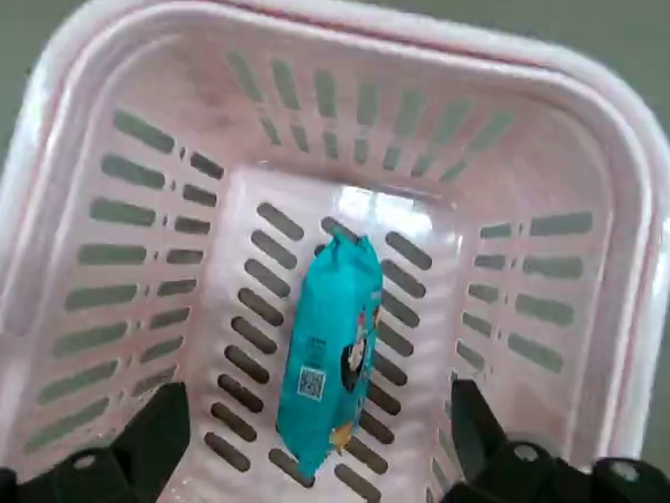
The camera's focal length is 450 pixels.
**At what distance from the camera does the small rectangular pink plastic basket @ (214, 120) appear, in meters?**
0.22 m

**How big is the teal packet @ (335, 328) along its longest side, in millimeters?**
123 mm

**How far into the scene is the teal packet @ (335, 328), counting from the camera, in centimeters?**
23 cm

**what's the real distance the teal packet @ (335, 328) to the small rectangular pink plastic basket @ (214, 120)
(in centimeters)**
12 cm

